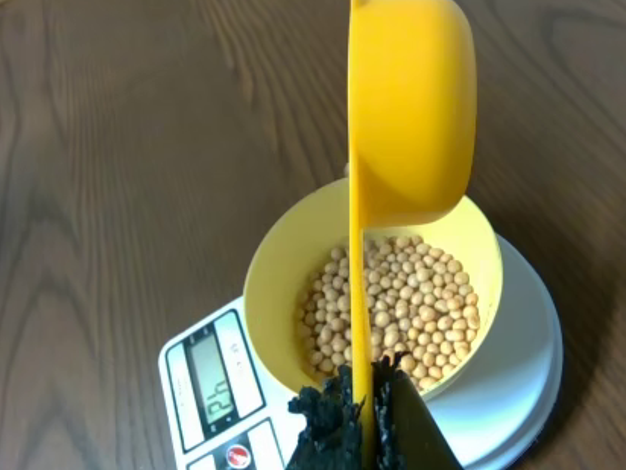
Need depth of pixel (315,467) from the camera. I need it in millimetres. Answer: 66mm
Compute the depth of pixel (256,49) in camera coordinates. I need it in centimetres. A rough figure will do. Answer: 50cm
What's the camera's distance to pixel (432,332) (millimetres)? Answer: 232mm
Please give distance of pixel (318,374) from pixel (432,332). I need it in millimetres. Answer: 58mm
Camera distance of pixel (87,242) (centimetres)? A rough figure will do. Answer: 42cm
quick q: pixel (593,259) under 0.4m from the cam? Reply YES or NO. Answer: YES
